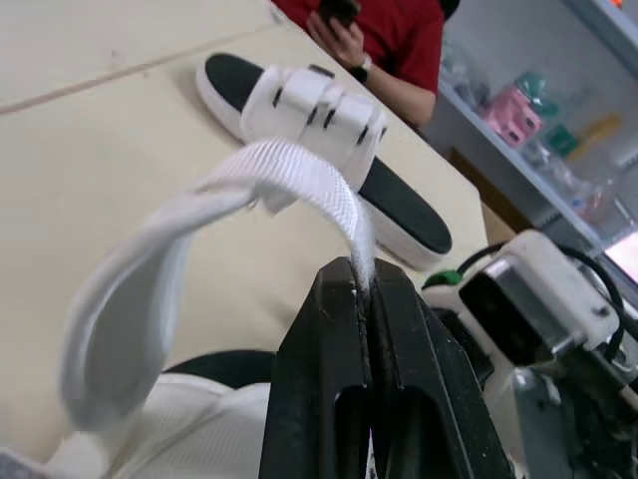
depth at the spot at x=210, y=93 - 29.3 cm
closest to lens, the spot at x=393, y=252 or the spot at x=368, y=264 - the spot at x=368, y=264
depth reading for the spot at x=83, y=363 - 7.8 cm
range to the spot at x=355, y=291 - 7.6 cm
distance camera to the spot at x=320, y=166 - 7.7 cm
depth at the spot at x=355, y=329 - 6.6 cm
